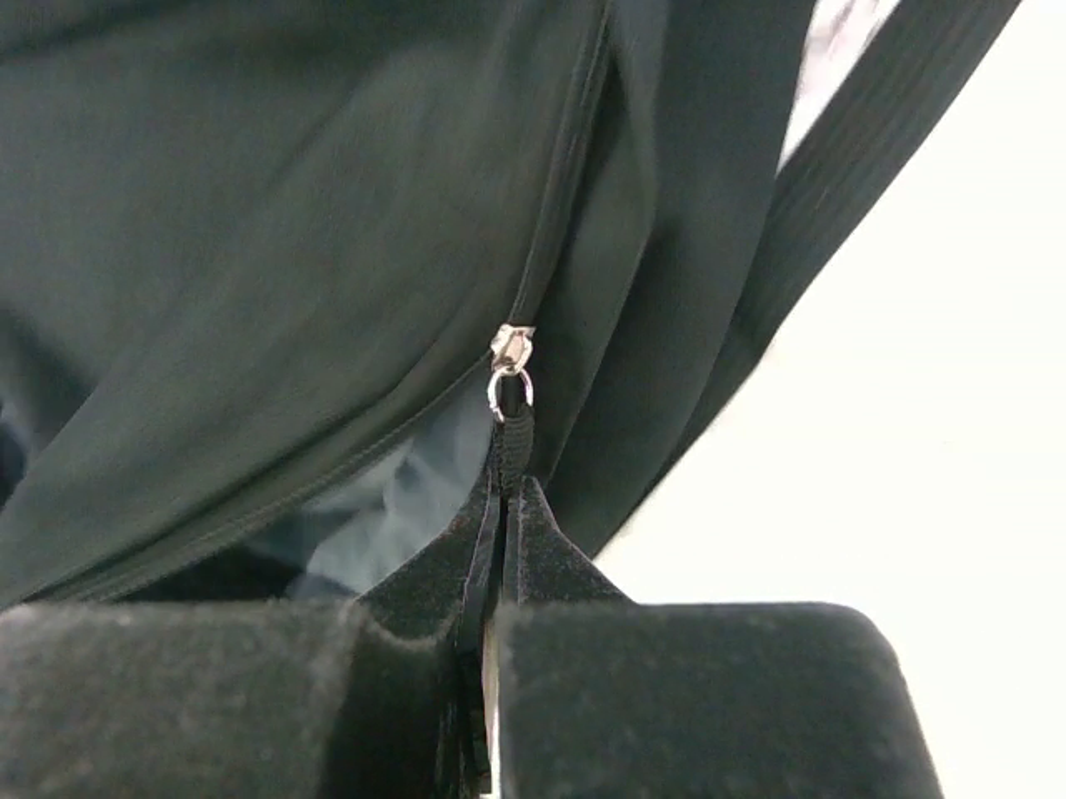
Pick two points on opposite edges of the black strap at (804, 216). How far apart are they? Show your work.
Real size ≈ 2.2 cm
Opposite edges: (775, 196), (842, 243)
Size in pixels = √((842 − 775)² + (243 − 196)²) = 82 px
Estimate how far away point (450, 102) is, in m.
0.180
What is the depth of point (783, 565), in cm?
19.8
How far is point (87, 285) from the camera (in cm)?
23.2
